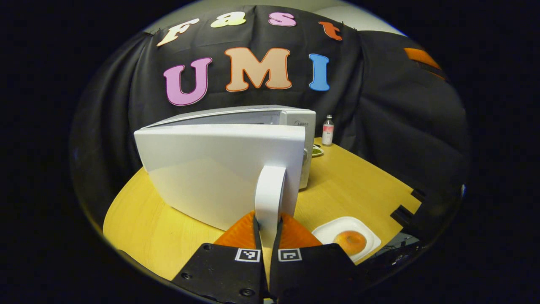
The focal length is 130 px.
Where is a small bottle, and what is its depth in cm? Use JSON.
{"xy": [327, 130], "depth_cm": 62.1}
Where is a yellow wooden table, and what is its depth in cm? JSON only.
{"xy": [358, 185], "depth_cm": 35.0}
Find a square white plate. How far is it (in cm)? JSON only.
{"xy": [326, 231], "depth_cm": 21.3}
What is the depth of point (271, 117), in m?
0.26
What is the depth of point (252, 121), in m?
0.25
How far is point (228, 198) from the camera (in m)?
0.16
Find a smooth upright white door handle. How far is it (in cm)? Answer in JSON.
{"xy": [270, 198], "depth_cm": 10.2}
